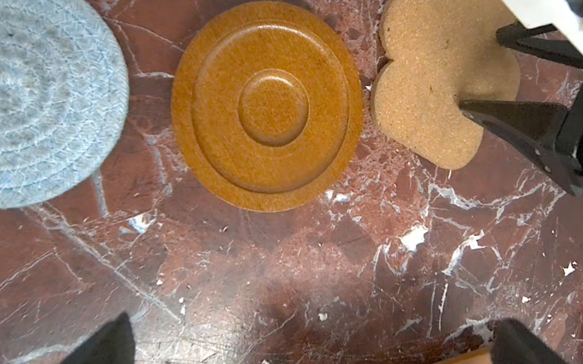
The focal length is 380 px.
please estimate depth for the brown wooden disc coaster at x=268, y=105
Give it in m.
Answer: Approximately 0.213 m
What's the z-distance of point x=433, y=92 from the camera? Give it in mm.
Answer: Approximately 242 mm
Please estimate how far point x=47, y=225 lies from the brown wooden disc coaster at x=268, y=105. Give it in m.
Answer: Approximately 0.124 m
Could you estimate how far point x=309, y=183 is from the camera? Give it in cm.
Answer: Approximately 22.4 cm
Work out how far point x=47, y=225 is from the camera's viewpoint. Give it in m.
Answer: Approximately 0.200 m
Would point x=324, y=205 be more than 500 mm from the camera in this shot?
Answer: No
